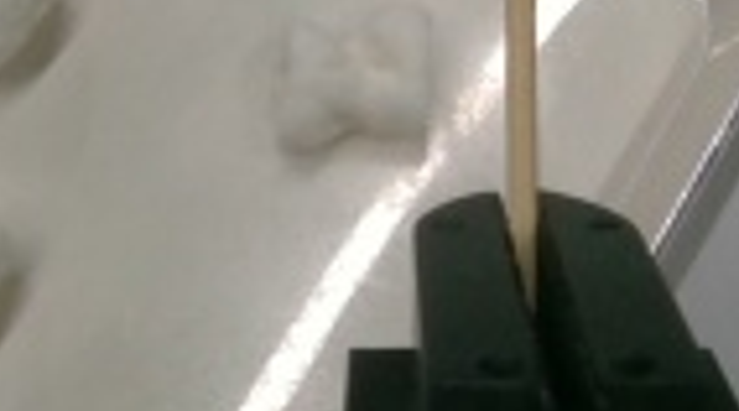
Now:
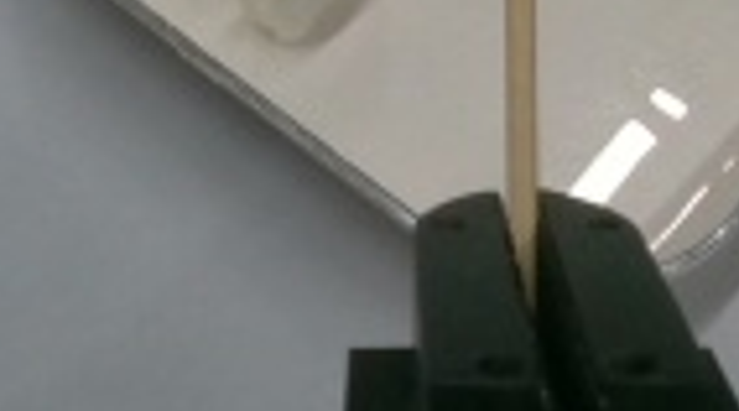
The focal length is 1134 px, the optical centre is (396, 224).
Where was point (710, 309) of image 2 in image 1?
out of view
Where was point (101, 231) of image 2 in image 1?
out of view
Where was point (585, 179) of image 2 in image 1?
out of view
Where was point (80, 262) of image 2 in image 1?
out of view
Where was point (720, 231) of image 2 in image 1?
out of view
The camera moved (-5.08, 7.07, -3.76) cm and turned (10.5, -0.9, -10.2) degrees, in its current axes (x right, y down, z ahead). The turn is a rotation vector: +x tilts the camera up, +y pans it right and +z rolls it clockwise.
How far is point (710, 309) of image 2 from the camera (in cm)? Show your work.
Same point in image 1: out of view, so can't triangulate
Depth ~ 17.2 cm
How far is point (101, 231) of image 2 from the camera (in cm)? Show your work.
Same point in image 1: out of view, so can't triangulate
Depth ~ 17.5 cm
